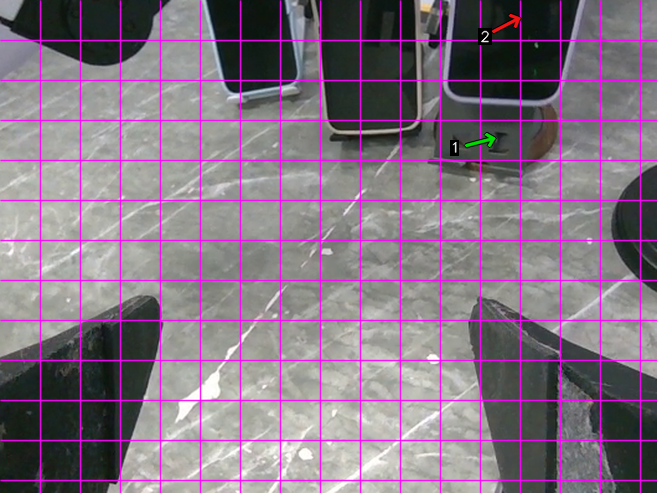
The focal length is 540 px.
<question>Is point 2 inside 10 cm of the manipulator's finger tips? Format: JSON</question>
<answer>{"answer": false}</answer>
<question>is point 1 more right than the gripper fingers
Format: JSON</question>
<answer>{"answer": true}</answer>
